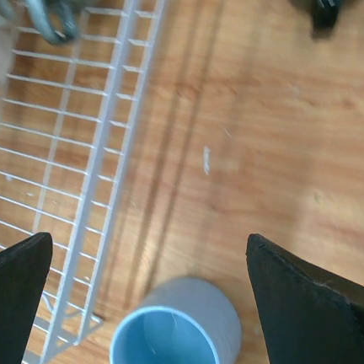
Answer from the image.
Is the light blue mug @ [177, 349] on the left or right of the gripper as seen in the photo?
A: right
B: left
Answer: A: right
